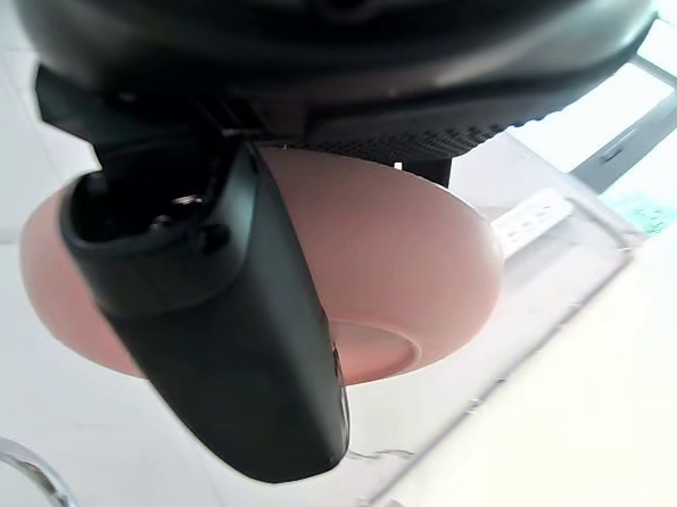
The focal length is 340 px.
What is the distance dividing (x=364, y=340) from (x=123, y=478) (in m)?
0.558

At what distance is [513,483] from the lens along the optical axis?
0.362 metres

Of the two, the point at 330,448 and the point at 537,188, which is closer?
the point at 330,448

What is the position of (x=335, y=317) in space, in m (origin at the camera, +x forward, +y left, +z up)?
(0.082, 0.001, -0.015)

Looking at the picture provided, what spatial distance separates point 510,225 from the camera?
2.173 ft

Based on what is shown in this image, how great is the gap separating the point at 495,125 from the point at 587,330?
58.0 centimetres

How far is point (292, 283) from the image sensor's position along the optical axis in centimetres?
6.4

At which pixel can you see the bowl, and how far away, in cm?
[422,264], 8.3 cm

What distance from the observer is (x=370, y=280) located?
81 millimetres

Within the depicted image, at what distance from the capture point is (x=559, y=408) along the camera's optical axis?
0.410 metres

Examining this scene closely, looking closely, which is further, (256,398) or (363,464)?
(363,464)

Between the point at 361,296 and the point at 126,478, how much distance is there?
1.958 feet

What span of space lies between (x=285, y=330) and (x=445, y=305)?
0.046 metres

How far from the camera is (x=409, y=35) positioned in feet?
0.139

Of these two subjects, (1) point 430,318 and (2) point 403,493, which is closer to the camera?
(1) point 430,318

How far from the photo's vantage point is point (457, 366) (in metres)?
0.554

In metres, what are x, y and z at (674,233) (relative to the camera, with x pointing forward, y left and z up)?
(0.599, -0.609, 0.036)

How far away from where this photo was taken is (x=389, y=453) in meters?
0.499
